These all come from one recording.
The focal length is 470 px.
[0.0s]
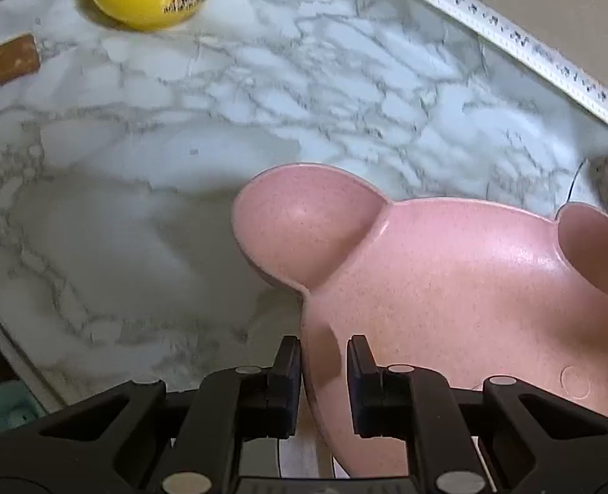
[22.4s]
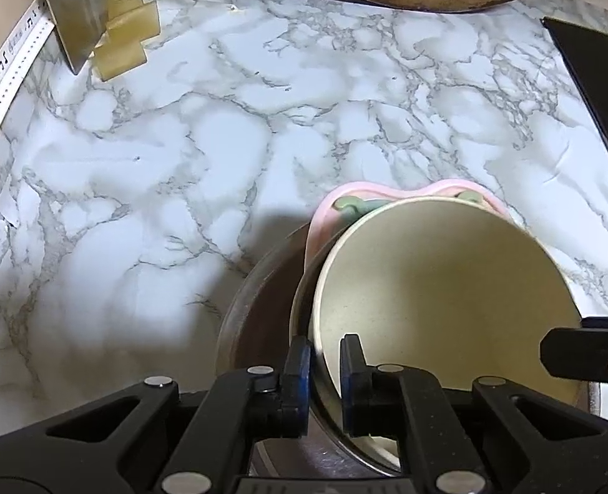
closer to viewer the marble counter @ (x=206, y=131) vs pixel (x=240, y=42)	The marble counter @ (x=206, y=131)
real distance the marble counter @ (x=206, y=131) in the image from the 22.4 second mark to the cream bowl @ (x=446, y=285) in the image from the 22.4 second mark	8 inches
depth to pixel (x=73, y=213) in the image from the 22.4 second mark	11 inches
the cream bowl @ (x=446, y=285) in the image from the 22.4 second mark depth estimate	8 inches
